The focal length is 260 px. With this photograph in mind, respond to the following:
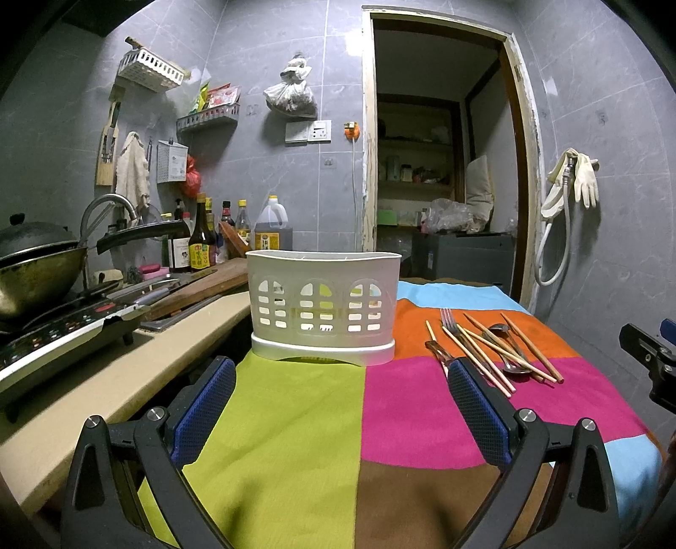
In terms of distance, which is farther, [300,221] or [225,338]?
[300,221]

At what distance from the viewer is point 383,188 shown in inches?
81.94

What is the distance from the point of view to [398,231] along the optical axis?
6.837ft

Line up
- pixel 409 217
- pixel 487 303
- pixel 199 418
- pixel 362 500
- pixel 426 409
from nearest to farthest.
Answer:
pixel 199 418 → pixel 362 500 → pixel 426 409 → pixel 487 303 → pixel 409 217

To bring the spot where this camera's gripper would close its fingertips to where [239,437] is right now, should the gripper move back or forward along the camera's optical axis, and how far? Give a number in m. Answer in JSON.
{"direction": "forward", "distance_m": 0.039}

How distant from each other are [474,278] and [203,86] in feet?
5.30

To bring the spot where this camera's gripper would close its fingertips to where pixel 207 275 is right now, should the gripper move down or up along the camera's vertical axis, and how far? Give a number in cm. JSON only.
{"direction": "up", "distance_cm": 6.0}

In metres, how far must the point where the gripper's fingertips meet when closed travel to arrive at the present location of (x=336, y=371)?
0.16

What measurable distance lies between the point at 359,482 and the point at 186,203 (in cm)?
109.5

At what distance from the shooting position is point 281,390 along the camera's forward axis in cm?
24.2

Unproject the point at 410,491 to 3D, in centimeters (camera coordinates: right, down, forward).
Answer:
(4.6, 13.4, 12.5)

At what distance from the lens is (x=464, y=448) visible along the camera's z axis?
0.16m

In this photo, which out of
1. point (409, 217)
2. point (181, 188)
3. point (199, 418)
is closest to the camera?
point (199, 418)

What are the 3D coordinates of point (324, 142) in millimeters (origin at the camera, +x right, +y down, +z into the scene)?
(-55, -519, 842)

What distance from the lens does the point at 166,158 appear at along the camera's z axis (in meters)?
0.69

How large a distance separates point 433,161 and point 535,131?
4.359 ft

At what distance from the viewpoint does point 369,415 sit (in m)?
0.21

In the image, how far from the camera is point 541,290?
86.1 centimetres

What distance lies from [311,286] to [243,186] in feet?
2.65

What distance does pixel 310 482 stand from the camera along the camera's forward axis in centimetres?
13.3

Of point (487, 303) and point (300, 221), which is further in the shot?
point (300, 221)

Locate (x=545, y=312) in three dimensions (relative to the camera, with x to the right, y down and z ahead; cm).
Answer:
(90.6, 12.0, 87.2)

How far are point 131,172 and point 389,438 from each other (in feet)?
3.03

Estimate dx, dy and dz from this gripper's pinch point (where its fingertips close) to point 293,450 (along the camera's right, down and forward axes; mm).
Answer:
(-34, 88, 31)

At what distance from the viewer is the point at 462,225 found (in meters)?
1.29

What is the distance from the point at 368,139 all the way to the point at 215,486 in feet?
3.25

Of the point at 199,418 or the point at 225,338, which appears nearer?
the point at 199,418
